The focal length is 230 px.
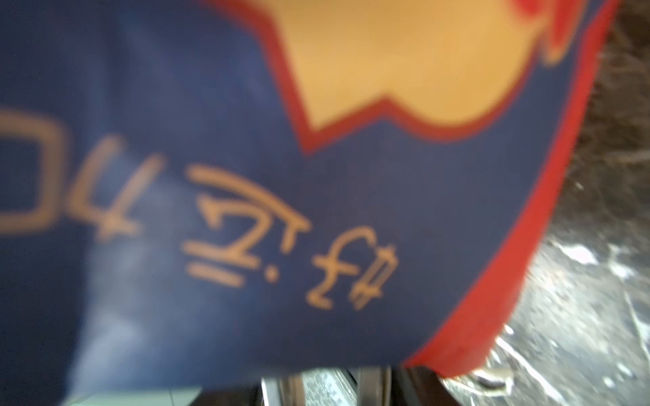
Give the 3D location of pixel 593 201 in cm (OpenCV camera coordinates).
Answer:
(11.5, 0.0, 9.7)

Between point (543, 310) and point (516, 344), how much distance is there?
2.8cm

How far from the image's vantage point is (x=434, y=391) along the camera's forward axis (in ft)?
0.20

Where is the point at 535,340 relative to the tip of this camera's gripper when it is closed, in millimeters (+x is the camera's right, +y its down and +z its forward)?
(118, 22, 31)

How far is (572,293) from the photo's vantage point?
0.358 ft

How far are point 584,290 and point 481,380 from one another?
0.298 ft

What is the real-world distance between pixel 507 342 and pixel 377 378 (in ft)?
0.40

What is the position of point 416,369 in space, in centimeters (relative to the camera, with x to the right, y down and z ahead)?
(2.7, 4.6, 6.7)

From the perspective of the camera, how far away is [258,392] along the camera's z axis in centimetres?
7.1

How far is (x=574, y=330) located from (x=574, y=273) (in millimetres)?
29

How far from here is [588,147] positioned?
94 millimetres

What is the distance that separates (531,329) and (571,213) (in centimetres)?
6.5

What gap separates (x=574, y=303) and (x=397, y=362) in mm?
104

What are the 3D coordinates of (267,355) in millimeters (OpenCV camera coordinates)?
(-16, 40, 63)

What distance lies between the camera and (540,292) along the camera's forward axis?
0.389 feet

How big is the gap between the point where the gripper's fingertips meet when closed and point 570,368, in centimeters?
13.3

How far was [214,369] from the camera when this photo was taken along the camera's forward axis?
0.225 ft

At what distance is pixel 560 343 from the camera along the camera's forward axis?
117 mm

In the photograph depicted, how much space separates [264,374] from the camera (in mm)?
60

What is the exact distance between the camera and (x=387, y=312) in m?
0.06
